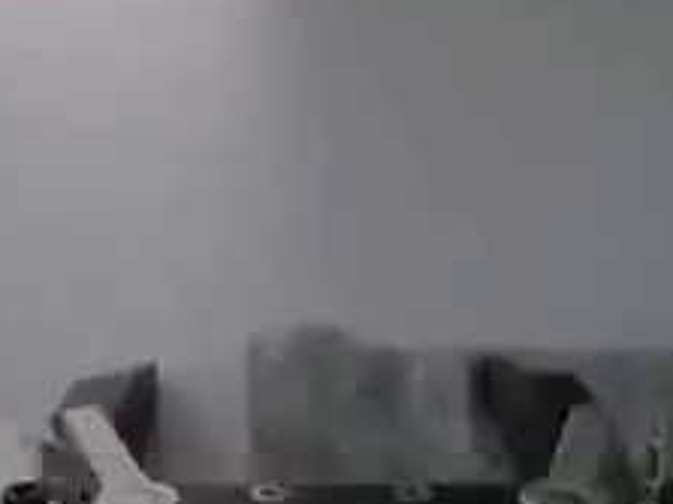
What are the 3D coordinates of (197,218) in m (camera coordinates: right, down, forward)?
(-0.040, -0.010, 0.283)

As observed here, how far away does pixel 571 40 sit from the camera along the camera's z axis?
375 millimetres

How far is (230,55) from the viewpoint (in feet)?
1.20

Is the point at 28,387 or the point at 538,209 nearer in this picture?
the point at 28,387

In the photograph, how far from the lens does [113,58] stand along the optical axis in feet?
1.19

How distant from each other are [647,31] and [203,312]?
22.4 centimetres

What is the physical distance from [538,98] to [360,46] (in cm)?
7.2

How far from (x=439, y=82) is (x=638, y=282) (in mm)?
115

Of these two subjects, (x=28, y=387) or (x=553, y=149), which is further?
(x=553, y=149)

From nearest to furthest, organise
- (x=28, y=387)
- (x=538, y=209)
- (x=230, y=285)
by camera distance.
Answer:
1. (x=28, y=387)
2. (x=230, y=285)
3. (x=538, y=209)

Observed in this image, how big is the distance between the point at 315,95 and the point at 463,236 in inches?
3.58

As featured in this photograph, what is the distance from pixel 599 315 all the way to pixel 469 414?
1.96 inches

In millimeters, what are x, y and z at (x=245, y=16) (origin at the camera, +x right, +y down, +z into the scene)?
(-37, -95, 391)

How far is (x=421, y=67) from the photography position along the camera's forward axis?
0.36m

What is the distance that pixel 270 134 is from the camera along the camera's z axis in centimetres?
32.0

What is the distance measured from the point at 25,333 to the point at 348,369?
0.08m

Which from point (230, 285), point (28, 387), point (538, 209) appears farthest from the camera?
point (538, 209)

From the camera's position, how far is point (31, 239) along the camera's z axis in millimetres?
274

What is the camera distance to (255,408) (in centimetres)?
22.6

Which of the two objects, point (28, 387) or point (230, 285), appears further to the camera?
point (230, 285)

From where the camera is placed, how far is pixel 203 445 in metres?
0.22

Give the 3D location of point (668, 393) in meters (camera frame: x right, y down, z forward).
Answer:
(0.074, 0.031, 0.233)

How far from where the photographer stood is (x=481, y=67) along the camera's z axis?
357 mm
